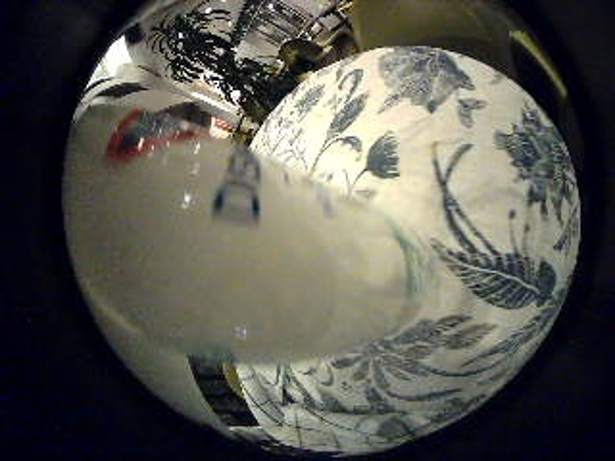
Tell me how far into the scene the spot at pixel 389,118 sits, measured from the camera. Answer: 11.1 cm
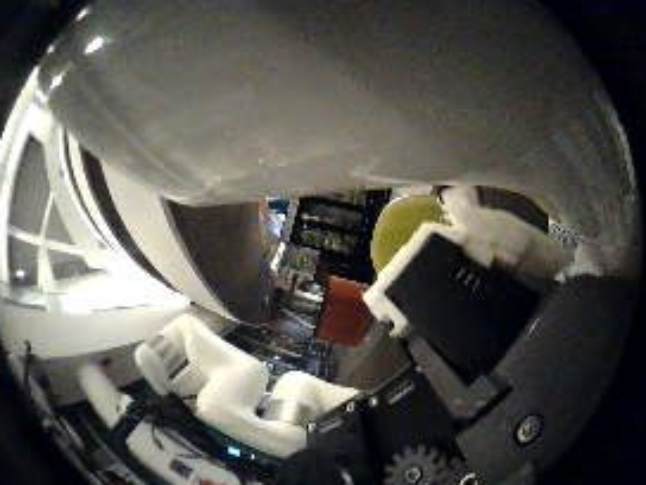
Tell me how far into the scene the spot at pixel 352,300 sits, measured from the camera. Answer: 258.3 cm
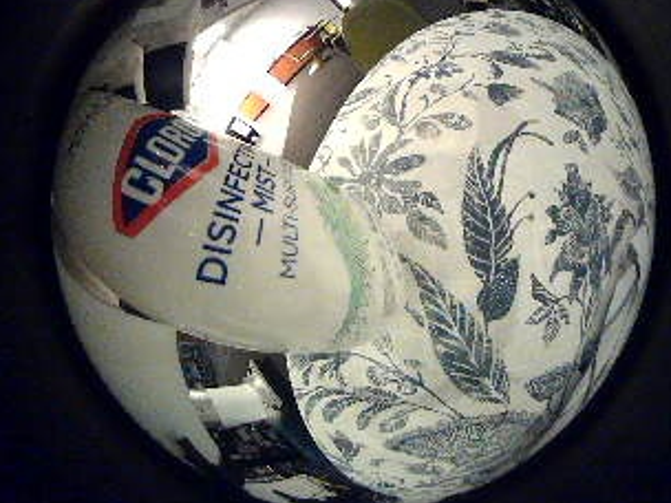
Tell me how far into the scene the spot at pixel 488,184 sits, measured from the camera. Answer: 7.1 cm
